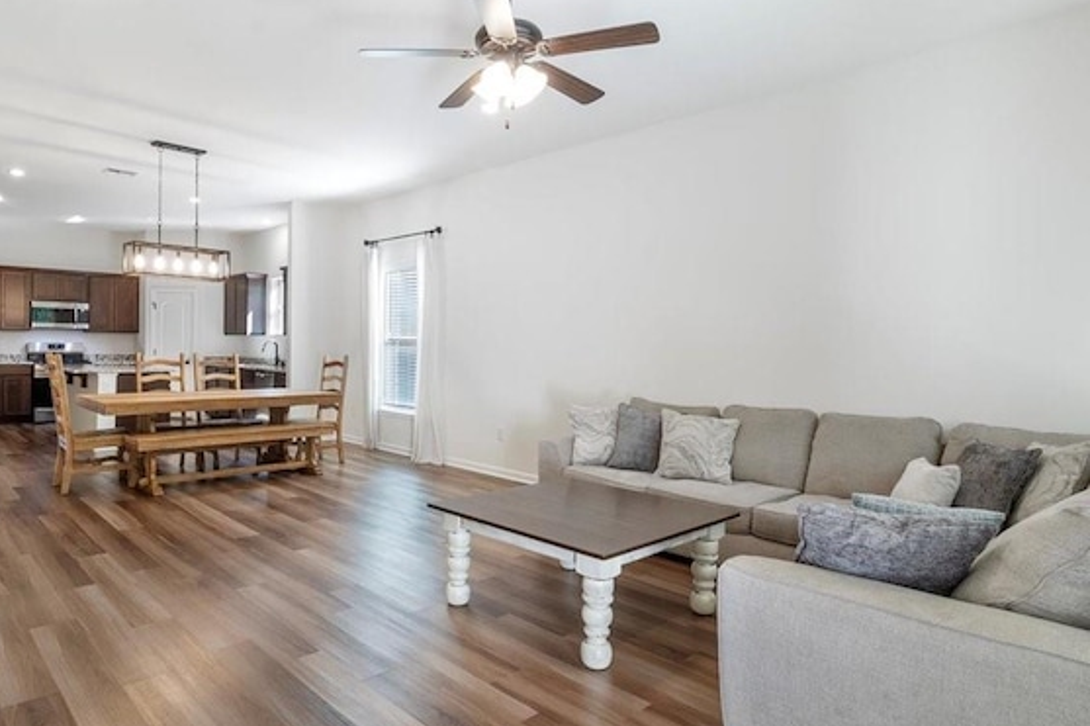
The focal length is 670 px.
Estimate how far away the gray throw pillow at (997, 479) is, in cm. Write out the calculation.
Edge pixels: (955, 461), (1036, 471)
Actual span ≈ 33.9 cm
Apparent span = √((1036 - 955)² + (471 - 461)²) = 82 px
Depth = focal length · actual span / apparent span = 670 · 33.9 / 82 = 277.0 cm
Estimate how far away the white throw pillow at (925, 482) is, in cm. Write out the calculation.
Edge pixels: (894, 484), (960, 484)
Actual span ≈ 28.9 cm
Apparent span = 960 - 894 = 66 px
Depth = focal length · actual span / apparent span = 670 · 28.9 / 66 = 293.4 cm
